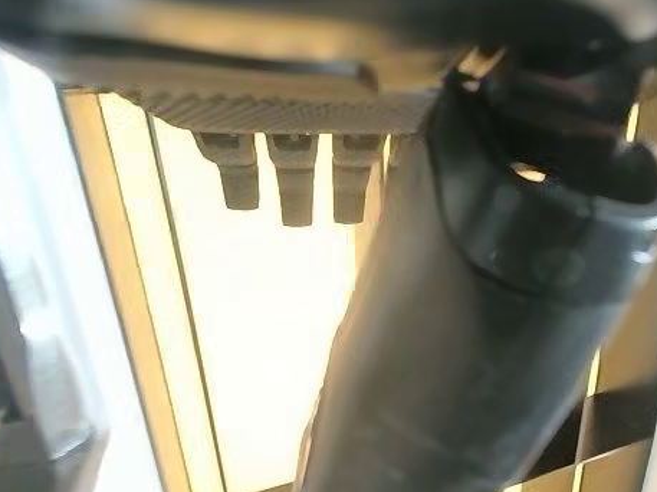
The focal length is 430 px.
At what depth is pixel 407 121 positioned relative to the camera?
7.7 centimetres

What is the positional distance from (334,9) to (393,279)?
1.38 inches

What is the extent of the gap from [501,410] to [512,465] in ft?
0.043

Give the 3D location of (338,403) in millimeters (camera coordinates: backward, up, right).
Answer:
(-77, -28, 2)

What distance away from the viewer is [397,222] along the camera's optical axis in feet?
0.202

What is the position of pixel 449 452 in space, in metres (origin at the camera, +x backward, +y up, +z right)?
(-0.066, -0.033, 0.019)

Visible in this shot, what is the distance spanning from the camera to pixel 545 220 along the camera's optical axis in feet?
0.164

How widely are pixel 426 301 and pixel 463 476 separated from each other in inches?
1.23

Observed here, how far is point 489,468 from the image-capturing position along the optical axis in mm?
66

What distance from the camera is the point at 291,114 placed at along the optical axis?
0.262 ft

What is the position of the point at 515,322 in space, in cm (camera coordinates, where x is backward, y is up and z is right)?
(-5.5, -1.0, 2.4)

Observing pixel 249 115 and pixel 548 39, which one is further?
pixel 249 115

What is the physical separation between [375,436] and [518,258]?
0.128 feet

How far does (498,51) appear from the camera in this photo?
0.051m

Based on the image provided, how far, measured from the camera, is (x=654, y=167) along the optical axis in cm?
5.6

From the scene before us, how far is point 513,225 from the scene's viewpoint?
0.169ft

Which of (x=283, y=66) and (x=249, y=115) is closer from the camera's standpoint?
(x=283, y=66)

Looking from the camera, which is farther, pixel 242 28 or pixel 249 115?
pixel 249 115

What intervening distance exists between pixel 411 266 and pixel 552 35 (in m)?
0.032

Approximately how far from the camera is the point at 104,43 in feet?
0.177

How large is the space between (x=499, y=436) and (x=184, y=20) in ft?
0.226
